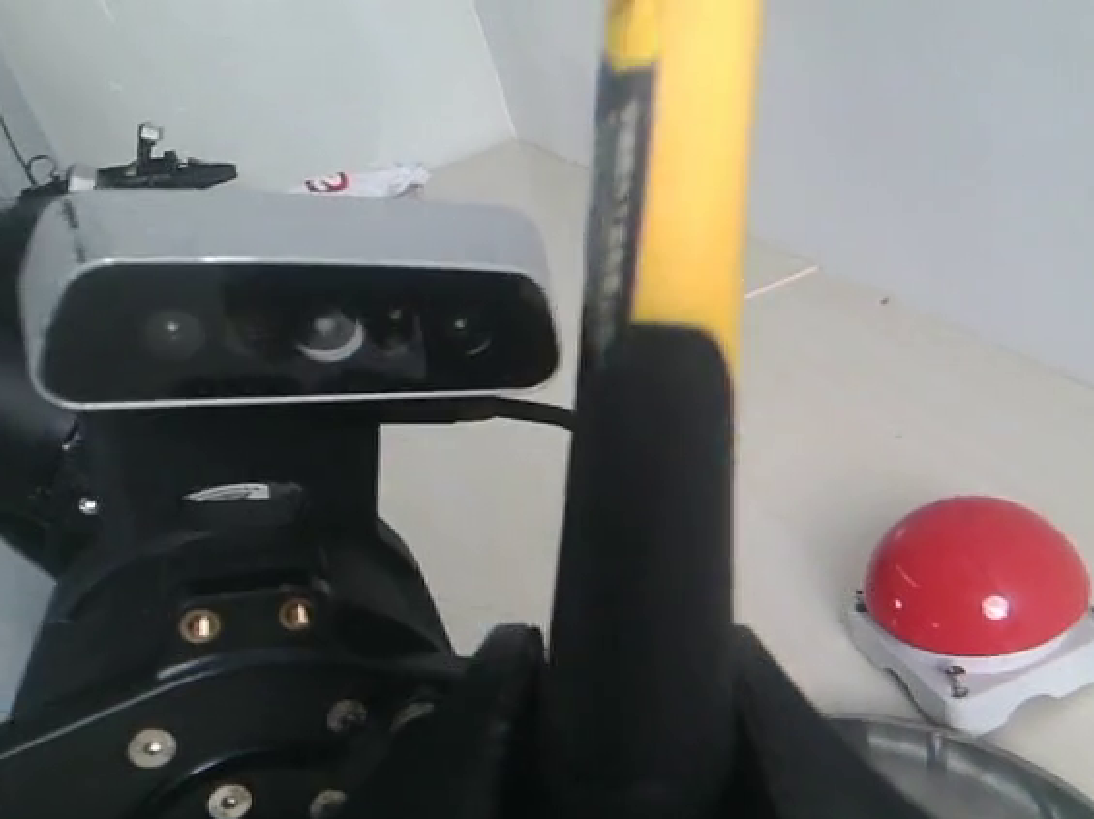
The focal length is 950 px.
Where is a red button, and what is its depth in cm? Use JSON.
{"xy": [974, 579], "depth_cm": 39.3}
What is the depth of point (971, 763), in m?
0.37
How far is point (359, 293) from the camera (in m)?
0.16
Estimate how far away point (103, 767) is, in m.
0.15
